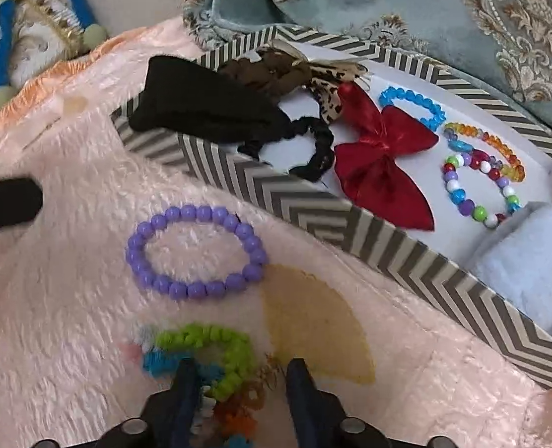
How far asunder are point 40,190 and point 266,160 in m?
0.135

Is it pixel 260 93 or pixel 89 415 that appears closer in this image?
pixel 89 415

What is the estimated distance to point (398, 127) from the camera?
19.2 centimetres

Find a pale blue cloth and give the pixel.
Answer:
(526,266)

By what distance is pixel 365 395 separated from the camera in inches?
4.24

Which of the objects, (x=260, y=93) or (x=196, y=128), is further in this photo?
(x=260, y=93)

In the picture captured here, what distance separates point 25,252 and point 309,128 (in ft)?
0.694

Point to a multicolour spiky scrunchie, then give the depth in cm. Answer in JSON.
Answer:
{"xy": [219, 376], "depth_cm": 10.7}

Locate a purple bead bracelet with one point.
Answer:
(195, 251)

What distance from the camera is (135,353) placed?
0.117 meters

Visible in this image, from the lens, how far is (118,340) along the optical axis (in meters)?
0.120

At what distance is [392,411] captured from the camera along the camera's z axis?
4.03 inches

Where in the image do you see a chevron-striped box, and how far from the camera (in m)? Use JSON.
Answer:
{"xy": [407, 257], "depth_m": 0.122}

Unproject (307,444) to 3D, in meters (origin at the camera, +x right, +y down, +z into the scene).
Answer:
(0.011, 0.060, 0.068)

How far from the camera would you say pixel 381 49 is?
10.32 inches

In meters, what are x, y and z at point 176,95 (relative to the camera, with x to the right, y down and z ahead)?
(-0.054, -0.078, 0.162)

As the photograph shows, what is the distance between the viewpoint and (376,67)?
27.7 centimetres

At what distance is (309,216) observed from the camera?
0.148 metres

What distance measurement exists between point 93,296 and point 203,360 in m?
0.071

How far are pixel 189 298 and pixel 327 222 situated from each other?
7.4 cm

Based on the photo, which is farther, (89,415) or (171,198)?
(171,198)
